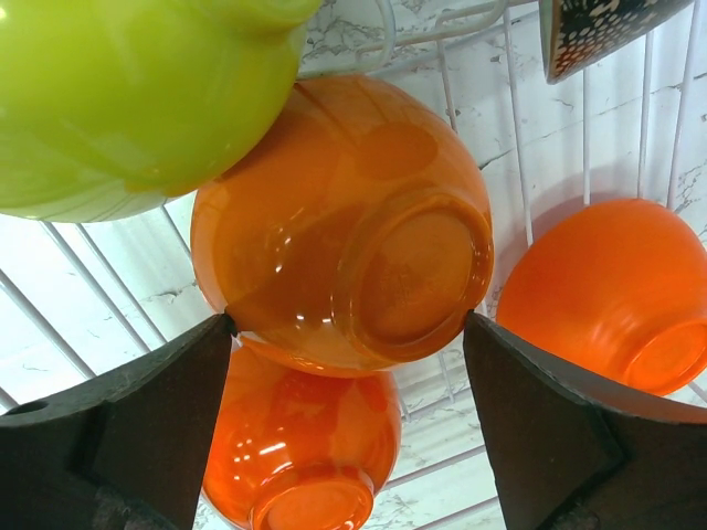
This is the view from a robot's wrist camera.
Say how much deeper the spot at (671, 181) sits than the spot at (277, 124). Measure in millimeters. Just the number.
112
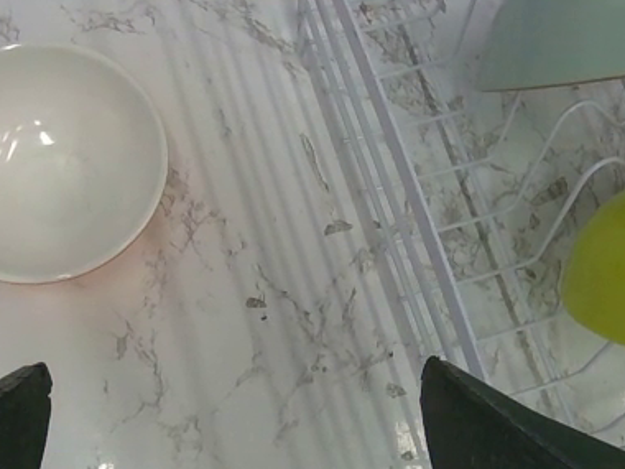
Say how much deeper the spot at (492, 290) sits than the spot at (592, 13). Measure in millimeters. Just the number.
75
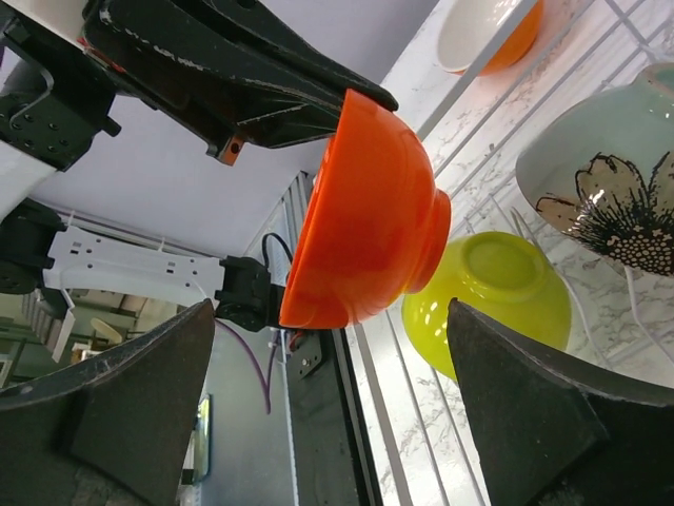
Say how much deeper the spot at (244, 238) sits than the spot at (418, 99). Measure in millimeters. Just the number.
390
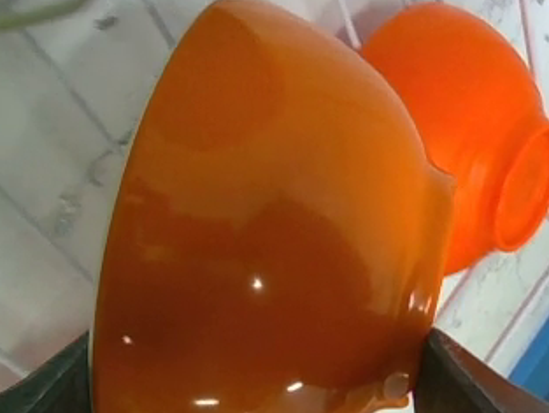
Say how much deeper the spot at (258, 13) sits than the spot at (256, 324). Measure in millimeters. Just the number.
25
